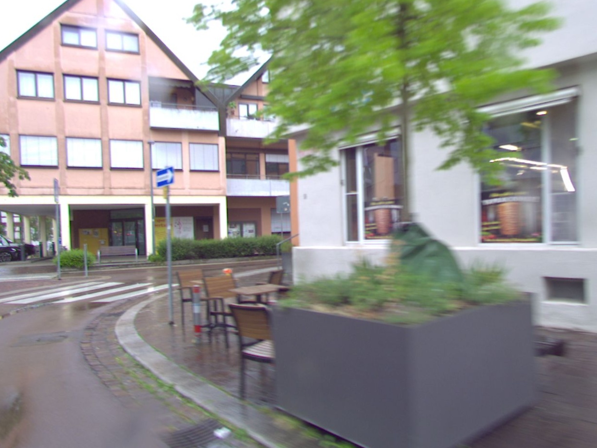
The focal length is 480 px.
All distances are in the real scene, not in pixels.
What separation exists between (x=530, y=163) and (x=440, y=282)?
11.5 m

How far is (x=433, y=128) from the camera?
754 cm

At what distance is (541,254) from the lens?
6121mm

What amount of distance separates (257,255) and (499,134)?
24734mm

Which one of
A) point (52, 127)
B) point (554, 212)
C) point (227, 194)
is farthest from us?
point (227, 194)

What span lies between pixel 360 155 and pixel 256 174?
24.8m

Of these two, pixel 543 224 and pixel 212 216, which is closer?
pixel 543 224

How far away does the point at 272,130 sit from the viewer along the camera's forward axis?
4488 mm

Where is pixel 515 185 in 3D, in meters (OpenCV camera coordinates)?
(3.08, -0.54, 6.59)

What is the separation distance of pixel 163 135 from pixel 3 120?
7.30 meters

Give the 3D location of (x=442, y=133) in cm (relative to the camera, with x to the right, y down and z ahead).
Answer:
(226, -138, 745)

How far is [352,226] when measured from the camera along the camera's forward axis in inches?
370

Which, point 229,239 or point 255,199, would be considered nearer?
point 229,239

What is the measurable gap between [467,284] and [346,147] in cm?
645

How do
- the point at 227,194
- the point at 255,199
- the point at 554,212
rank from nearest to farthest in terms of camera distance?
the point at 554,212
the point at 227,194
the point at 255,199

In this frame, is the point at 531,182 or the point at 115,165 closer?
the point at 531,182

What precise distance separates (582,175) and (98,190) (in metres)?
24.9

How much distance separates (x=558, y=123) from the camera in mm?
6052

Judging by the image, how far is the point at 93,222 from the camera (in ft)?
105

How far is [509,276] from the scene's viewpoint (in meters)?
3.30

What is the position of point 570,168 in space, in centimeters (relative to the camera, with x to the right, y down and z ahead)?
(356, -71, 600)

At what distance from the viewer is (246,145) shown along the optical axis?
31963 millimetres

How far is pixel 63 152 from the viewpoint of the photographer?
2623cm
